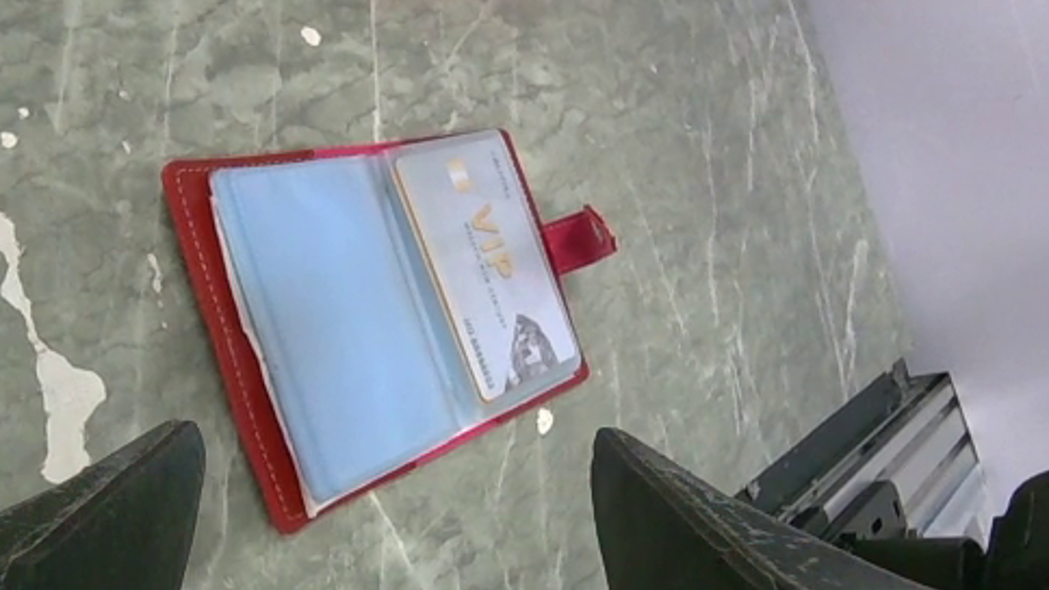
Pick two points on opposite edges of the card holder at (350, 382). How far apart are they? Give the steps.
Physical size ≈ 10.4 cm
Edge pixels: (278, 154), (435, 457)
Size in pixels = √((435 - 278)² + (457 - 154)²) = 341 px
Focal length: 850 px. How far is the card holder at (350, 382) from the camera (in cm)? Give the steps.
Depth = focal length · physical size / size in pixels = 850 · 10.4 / 341 = 25.9 cm
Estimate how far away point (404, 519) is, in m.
0.266
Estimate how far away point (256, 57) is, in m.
0.264
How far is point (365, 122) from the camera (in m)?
0.289
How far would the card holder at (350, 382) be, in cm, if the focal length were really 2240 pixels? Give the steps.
Depth = focal length · physical size / size in pixels = 2240 · 10.4 / 341 = 68.3 cm
